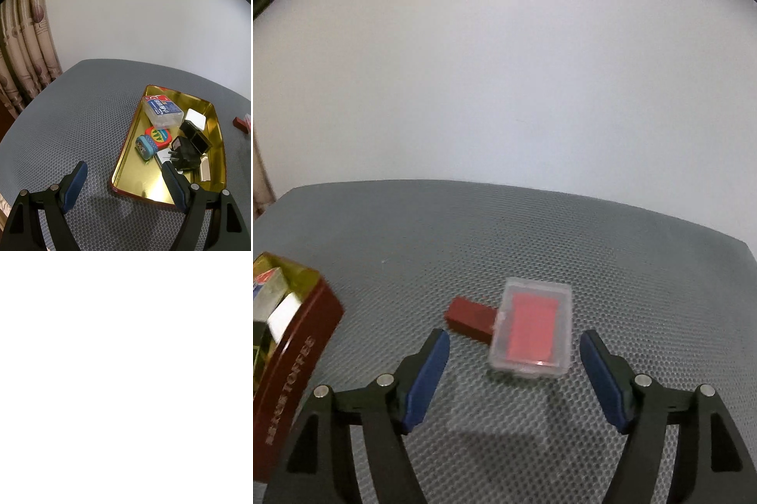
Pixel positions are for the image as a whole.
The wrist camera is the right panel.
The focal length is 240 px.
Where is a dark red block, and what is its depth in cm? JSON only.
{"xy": [469, 318], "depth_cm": 17.2}
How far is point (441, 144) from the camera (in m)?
0.333
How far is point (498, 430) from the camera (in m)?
0.130
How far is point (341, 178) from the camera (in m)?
0.381
